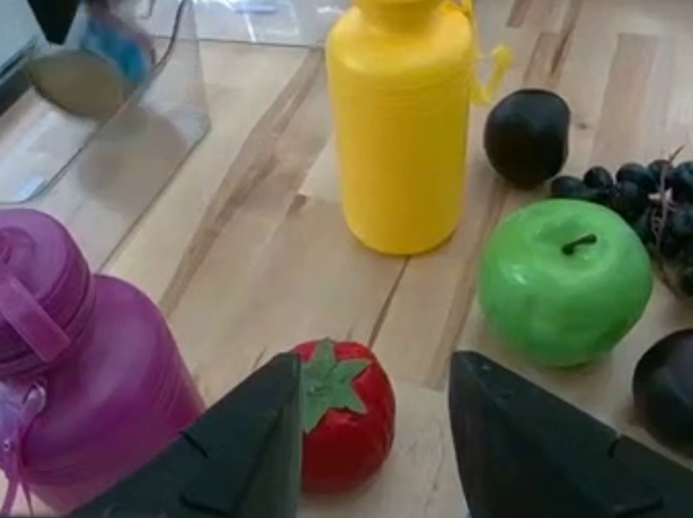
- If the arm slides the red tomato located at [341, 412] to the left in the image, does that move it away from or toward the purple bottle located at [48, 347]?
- Toward.
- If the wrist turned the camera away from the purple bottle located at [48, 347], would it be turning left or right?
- Right.
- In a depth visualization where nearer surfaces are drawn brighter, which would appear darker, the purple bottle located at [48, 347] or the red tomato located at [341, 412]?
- The red tomato.
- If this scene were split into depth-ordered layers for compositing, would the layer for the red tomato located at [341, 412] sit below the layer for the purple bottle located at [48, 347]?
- Yes.
